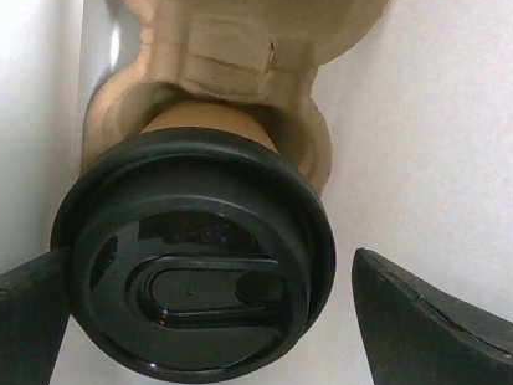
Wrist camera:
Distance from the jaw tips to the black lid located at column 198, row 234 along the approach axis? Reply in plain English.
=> The forward distance from the fingertips along the gripper's axis to the black lid located at column 198, row 234 is 12 millimeters.
